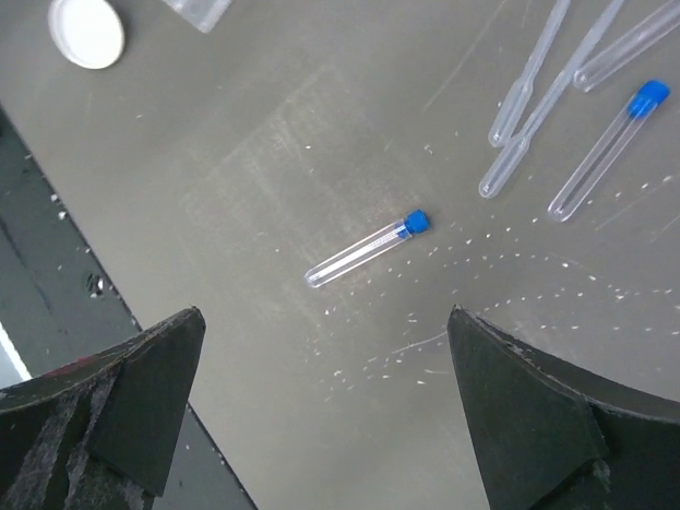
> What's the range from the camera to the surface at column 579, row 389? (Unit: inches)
3.1
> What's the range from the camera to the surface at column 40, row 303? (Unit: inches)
13.9
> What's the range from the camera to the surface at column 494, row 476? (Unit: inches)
4.2
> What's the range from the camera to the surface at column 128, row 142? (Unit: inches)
13.0
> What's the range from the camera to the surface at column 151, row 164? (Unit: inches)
12.8
